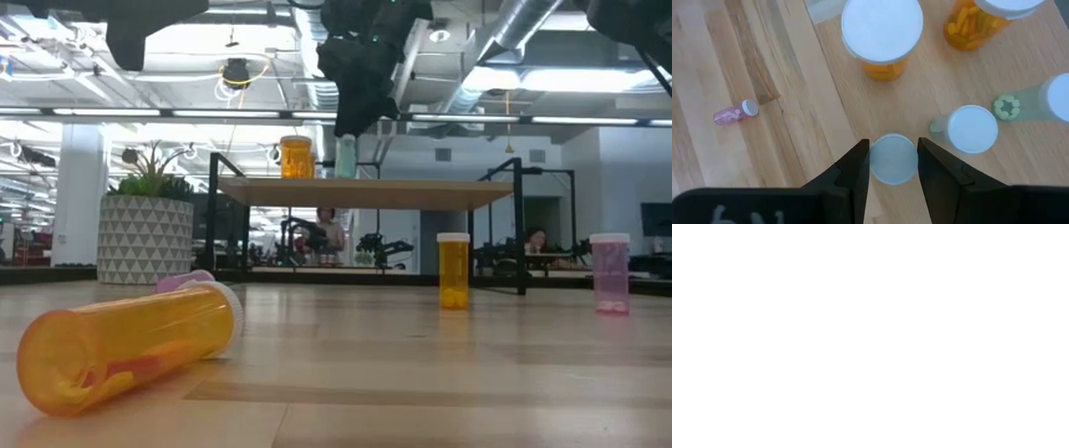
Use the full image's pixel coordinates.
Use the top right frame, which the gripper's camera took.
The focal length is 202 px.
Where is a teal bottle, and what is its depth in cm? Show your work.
Position in the image: (892, 158)
Endpoints: (894, 133), (894, 185)
Size in pixels = 185 − 133 = 52 px
True size ≈ 2.7 cm
Distance from the camera = focal length × true size ÷ size in pixels = 202 × 2.7 ÷ 52 = 10.5 cm
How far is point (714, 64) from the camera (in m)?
0.34
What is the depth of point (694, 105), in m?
0.34
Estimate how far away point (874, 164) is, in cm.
10.7
